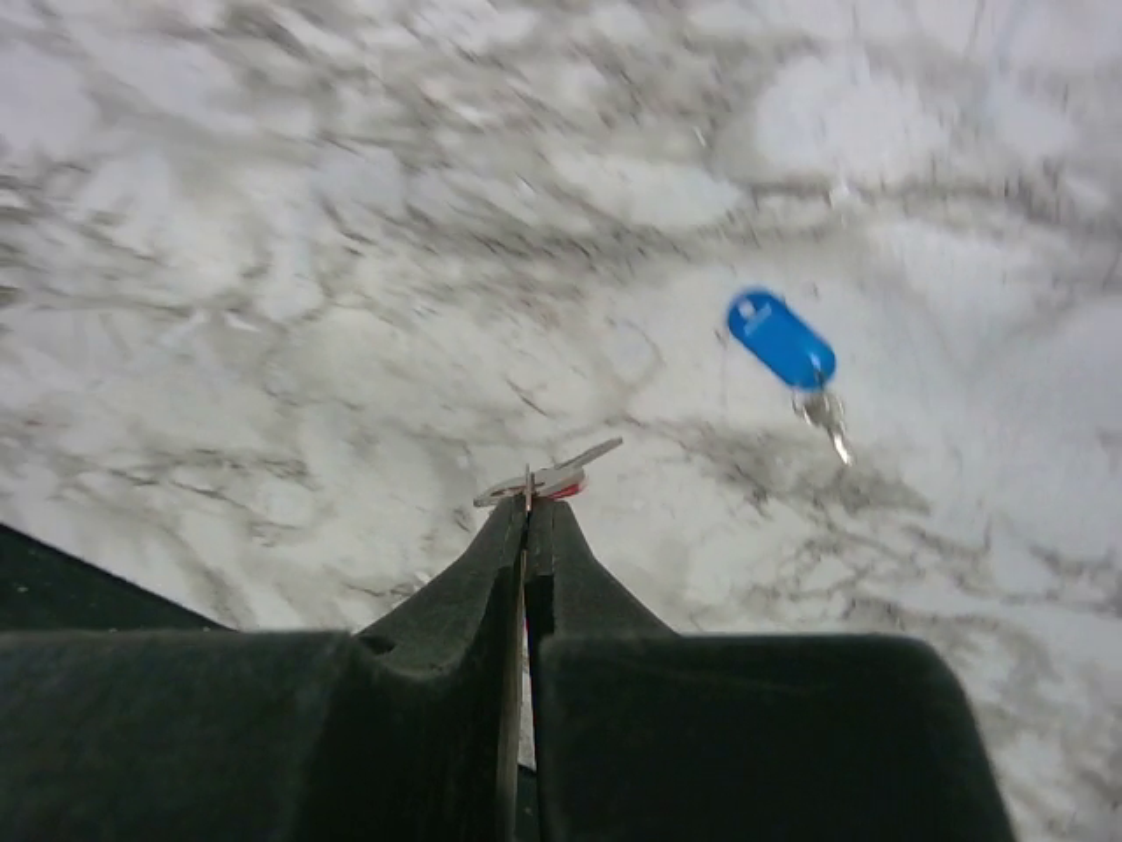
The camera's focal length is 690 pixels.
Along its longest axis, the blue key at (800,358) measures 5 cm.
